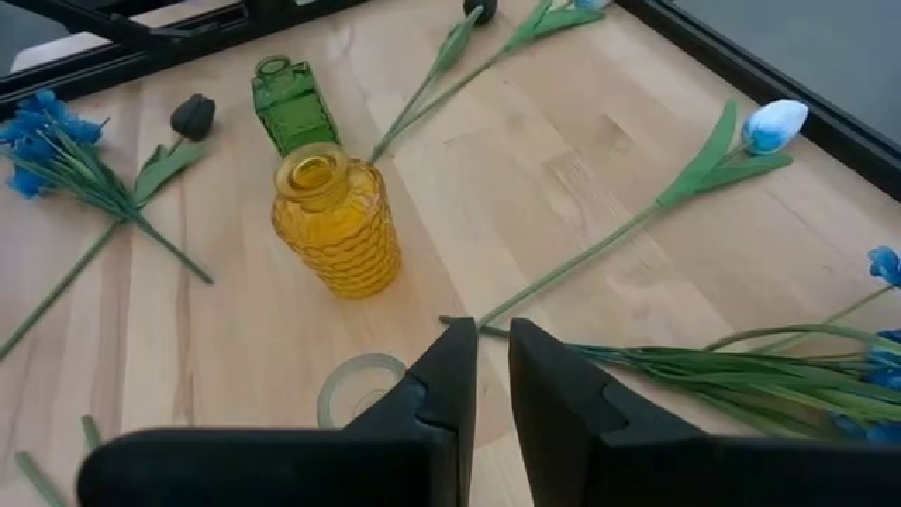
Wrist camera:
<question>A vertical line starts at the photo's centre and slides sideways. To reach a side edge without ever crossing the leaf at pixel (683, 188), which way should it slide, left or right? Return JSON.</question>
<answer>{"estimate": "left"}</answer>
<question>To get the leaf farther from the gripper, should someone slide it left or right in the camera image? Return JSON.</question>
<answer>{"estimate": "right"}</answer>
